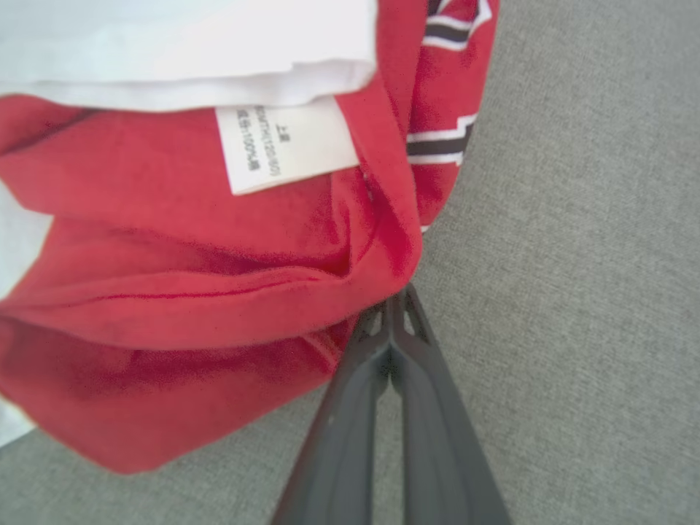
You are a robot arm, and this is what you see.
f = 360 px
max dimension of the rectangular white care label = 3.1 centimetres
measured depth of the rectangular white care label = 8.8 centimetres
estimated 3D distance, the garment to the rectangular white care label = 3.9 centimetres
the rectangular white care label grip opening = 1.8 centimetres
